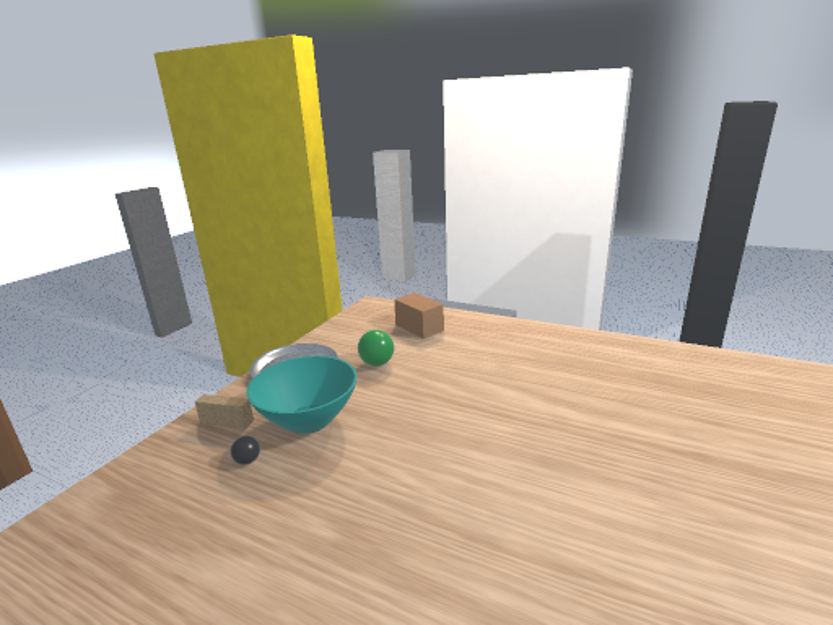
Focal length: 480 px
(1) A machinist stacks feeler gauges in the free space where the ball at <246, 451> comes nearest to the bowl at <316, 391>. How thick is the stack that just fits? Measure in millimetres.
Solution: 31
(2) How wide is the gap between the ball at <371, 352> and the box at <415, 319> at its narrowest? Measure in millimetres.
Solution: 100
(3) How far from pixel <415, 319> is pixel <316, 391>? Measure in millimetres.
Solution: 296
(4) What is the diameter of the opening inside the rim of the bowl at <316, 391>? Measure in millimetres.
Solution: 159
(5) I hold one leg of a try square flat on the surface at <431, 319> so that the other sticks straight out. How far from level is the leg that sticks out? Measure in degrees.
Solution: 0
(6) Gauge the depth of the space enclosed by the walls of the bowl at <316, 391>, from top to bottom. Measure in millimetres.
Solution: 68
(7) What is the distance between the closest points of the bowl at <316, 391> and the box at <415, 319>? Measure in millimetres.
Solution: 250
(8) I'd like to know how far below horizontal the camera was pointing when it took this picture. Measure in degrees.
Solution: 23
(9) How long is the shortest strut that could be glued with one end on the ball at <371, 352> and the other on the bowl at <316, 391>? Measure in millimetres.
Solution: 88
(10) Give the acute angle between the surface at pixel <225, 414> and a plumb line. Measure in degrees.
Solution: 1
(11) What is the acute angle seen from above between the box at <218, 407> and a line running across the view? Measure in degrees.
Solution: 13
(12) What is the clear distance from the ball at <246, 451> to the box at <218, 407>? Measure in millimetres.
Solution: 61
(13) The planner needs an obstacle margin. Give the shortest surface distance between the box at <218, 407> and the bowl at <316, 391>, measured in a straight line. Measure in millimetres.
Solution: 18
